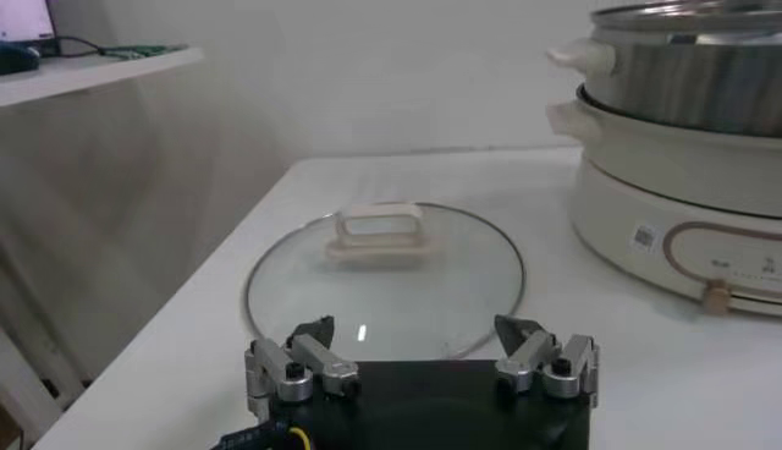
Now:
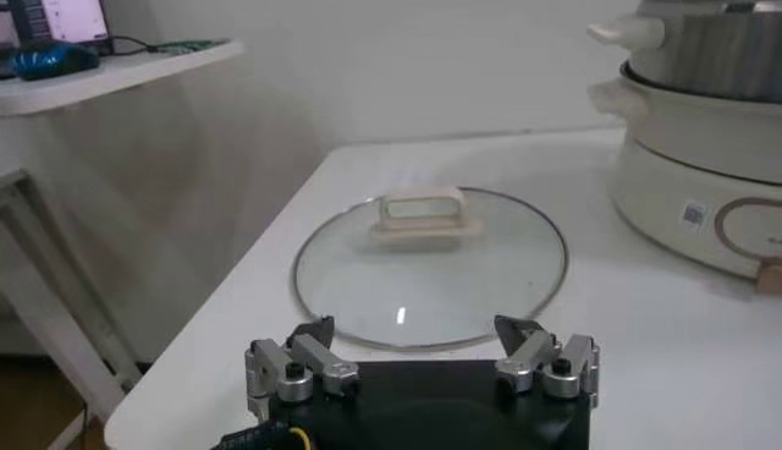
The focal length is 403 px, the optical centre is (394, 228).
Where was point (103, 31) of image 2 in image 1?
[49, 30]
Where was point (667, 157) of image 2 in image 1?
[620, 179]
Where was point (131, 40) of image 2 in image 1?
[80, 42]
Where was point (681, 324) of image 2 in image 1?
[633, 346]
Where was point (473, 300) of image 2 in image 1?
[430, 321]
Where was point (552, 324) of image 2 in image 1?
hidden
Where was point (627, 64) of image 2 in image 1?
[582, 87]
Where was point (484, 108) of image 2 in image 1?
[448, 124]
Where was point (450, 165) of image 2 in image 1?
[413, 181]
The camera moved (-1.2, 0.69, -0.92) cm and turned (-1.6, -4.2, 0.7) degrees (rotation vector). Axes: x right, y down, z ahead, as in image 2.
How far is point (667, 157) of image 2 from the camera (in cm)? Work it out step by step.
Same point in image 1: (620, 179)
Lens distortion: small
Without the rotation = (620, 179) rotated by (1.6, 4.2, -0.7) degrees = (661, 162)
Shift in x = 661 − 667 = -6 px, too small to triangulate
Estimated depth ≈ 34.7 cm
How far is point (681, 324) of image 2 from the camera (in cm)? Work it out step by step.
Same point in image 1: (633, 346)
Lens distortion: small
Without the rotation = (633, 346) rotated by (1.6, 4.2, -0.7) degrees = (674, 336)
Shift in y = 336 − 324 = 12 px
Pixels from centre = 336 − 228 = 108 px
Depth = (focal length × move down − pixels from centre × move ahead) ÷ shift = (403 × 0.69 − 108 × (-0.92)) ÷ 12 = (278.07 − (-99.36)) ÷ 12 = 377.43 ÷ 12 = 31.5 cm
